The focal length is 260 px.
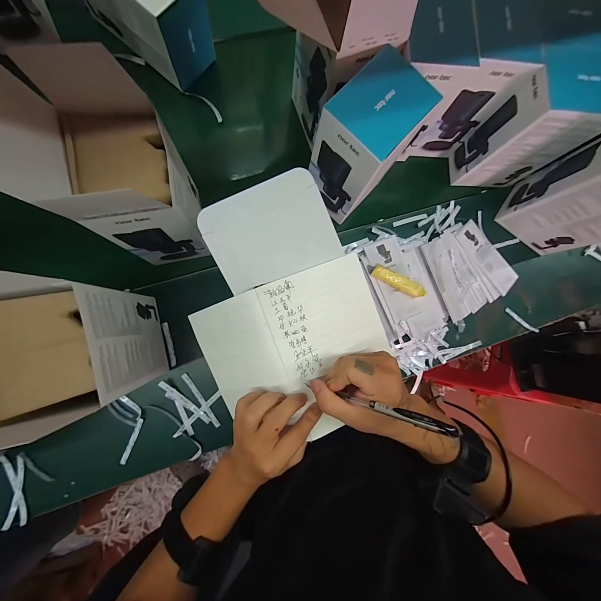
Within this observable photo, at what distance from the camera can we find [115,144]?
1.114 feet

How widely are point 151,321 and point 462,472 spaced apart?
0.507 m

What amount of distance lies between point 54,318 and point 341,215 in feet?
1.627

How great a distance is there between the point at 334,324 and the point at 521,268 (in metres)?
0.628

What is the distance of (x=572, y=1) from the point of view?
17.31 inches

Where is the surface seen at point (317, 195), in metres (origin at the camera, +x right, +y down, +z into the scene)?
(0.020, -0.126, 0.315)

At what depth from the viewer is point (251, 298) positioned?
303 mm

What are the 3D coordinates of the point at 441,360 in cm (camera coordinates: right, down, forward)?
(31.5, 13.4, 59.0)

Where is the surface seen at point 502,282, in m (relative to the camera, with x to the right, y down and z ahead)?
(0.476, -0.044, 0.622)

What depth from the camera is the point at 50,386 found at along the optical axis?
0.303 meters

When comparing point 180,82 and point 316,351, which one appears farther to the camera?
point 180,82

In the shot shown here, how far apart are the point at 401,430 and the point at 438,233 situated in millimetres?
477

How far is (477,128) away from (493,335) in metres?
0.456

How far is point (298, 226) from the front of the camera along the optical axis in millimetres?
321

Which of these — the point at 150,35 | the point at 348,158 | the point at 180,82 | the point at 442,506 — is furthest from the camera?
the point at 180,82

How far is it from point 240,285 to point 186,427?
0.367m

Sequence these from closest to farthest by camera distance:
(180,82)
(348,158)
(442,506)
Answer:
(442,506)
(348,158)
(180,82)

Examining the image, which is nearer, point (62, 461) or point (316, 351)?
point (316, 351)

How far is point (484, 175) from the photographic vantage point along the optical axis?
60.0 centimetres

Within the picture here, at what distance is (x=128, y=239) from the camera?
392 mm

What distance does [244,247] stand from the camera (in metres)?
0.311

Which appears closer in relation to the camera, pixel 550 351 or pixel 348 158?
pixel 348 158

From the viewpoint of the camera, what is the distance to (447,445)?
0.273 meters
